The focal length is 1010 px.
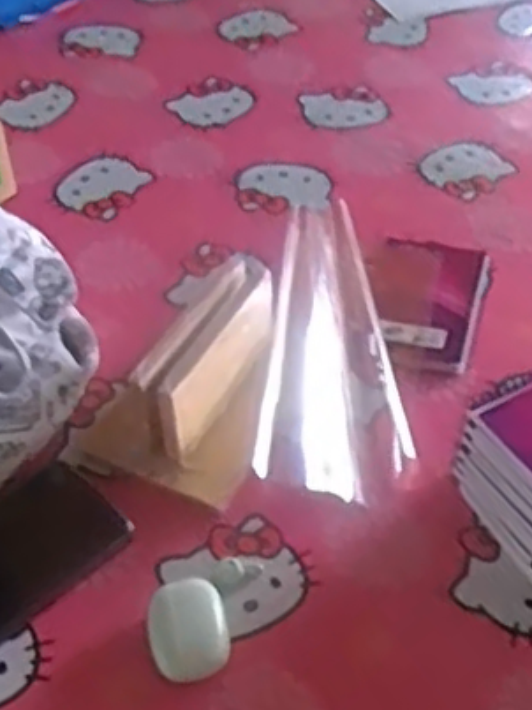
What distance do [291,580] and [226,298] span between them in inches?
7.31

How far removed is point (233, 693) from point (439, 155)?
1.721 feet

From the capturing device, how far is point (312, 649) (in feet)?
1.828

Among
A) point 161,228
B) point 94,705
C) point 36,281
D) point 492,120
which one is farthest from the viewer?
point 492,120

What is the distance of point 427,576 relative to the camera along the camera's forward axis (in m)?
0.586

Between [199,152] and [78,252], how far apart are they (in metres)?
0.167

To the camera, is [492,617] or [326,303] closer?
[492,617]

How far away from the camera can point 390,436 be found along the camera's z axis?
2.165ft

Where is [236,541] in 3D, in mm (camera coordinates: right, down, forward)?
(-17, 113, 608)

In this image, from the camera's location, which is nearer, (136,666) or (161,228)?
(136,666)

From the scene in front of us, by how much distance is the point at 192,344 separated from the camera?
623 millimetres

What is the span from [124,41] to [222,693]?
73.1 cm

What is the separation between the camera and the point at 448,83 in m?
0.971

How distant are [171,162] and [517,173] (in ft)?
0.988

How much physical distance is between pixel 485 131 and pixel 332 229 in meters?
0.221

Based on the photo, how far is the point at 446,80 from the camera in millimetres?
974

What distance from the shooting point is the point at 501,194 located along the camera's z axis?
0.850 m

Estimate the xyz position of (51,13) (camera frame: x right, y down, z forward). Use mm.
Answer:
(-223, -359, 1078)

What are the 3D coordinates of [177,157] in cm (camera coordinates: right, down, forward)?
(-7.7, -17.3, 89.4)

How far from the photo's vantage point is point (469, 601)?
1.878 ft

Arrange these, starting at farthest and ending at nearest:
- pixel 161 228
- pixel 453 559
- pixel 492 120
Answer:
pixel 492 120 → pixel 161 228 → pixel 453 559

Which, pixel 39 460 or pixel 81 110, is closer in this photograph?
pixel 39 460

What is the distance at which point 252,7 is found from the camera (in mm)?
1077
